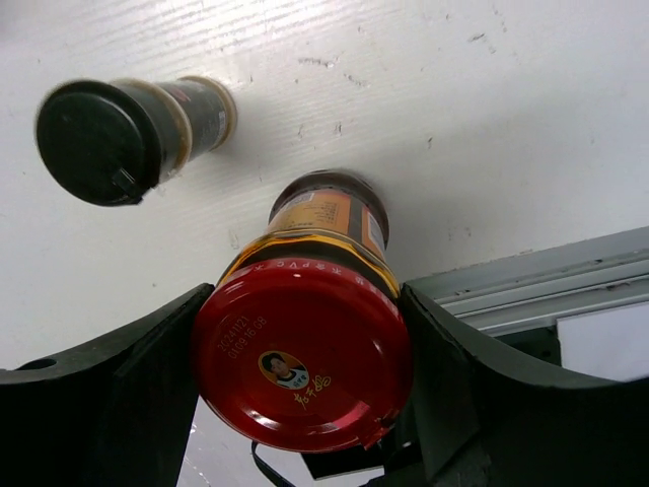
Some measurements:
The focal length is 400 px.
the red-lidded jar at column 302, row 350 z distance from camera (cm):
11
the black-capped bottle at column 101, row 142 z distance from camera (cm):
13
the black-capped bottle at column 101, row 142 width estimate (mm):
43
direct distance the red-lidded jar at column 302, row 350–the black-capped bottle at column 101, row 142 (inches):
4
